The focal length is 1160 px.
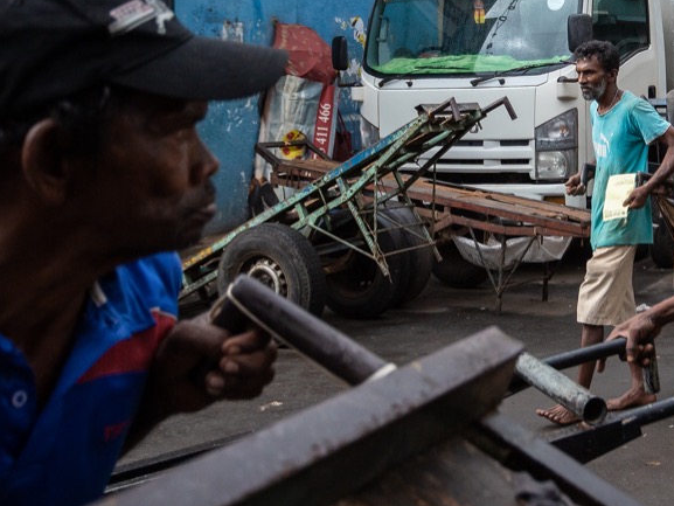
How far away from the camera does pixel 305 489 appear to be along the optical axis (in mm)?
1253

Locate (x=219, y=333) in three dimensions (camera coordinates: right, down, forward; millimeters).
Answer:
(-180, 124, 1805)

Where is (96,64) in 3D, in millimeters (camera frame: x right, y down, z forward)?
(-282, -221, 1398)

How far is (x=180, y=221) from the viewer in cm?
156

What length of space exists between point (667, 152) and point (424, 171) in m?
1.84

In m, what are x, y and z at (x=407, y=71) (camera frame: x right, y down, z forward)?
(0.57, -1.47, 9.47)

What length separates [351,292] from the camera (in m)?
8.54

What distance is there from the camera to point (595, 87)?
647cm

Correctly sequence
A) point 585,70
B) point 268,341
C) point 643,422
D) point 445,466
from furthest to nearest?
point 585,70 → point 643,422 → point 268,341 → point 445,466

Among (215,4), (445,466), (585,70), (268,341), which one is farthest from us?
(215,4)

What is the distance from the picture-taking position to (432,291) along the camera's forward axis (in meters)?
9.62

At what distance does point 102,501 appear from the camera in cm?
108

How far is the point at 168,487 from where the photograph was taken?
3.72ft

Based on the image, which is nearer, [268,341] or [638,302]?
[268,341]

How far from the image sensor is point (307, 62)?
37.7 ft

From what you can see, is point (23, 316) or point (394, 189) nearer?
point (23, 316)

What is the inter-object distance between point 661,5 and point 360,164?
449 centimetres

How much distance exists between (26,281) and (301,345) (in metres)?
0.38

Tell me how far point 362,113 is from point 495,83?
4.37 feet

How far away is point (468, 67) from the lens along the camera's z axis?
9.21 metres

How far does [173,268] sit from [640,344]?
1.57 m

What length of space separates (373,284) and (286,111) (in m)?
3.38

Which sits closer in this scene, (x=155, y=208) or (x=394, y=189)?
(x=155, y=208)
